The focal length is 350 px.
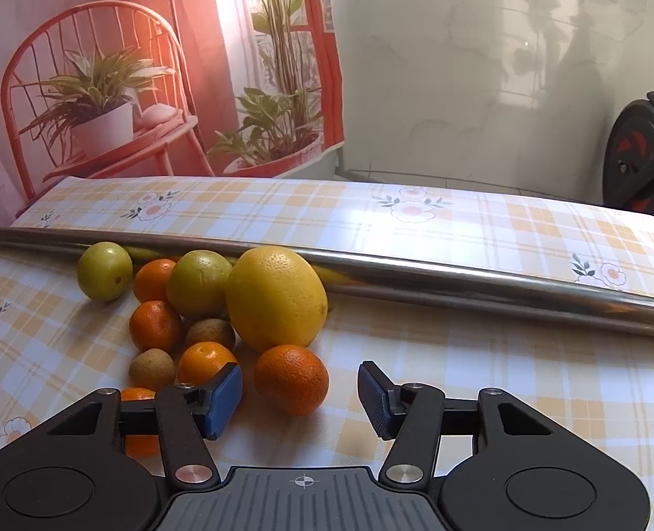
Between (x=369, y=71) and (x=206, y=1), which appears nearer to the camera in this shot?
(x=206, y=1)

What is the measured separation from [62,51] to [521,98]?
51.34 inches

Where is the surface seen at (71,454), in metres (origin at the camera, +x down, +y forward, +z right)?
(0.037, 0.050, -0.050)

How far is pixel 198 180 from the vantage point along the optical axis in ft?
1.327

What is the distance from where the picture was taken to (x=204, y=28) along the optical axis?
647mm

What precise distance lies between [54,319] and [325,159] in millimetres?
1003

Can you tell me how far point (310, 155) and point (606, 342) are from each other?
3.223 feet

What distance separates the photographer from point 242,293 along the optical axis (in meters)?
0.186

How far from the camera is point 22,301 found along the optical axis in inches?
10.31

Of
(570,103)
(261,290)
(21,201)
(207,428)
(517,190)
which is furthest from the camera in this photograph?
(517,190)

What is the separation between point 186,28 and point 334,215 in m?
0.649

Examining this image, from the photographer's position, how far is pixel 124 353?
21.3 centimetres

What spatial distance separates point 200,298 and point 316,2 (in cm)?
98.2

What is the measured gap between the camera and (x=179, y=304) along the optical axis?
0.207 meters

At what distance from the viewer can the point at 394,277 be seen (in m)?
0.214

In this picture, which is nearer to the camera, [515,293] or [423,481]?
[423,481]

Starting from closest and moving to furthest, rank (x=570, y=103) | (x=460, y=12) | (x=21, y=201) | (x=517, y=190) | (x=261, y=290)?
(x=261, y=290) < (x=21, y=201) < (x=460, y=12) < (x=570, y=103) < (x=517, y=190)

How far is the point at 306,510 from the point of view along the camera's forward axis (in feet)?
0.155

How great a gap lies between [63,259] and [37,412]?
0.622ft

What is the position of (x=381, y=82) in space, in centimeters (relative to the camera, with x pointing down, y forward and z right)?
(-62.7, 110.7, 19.6)

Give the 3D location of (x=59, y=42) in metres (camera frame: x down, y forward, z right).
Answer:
(-0.438, 0.435, -0.491)

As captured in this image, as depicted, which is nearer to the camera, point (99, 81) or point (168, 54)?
point (99, 81)

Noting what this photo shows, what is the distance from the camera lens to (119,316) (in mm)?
239
